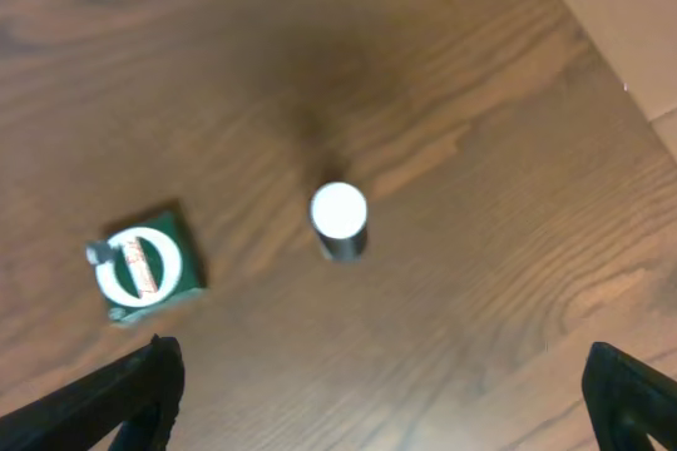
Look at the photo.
<question>In which direction and by how much should the end effector translate sideways to align with the green pack at column 143, row 266?
(A) 0.17m to the left
(B) 0.17m to the right</question>
<answer>A</answer>
<question>How much approach distance remains between the fingertips and the small dark bottle at column 339, row 219?
(A) 0.14m
(B) 0.09m</question>
<answer>A</answer>
<question>In order to align with the small dark bottle at column 339, row 219, should the arm translate left or right?
(A) left
(B) right</question>
<answer>A</answer>
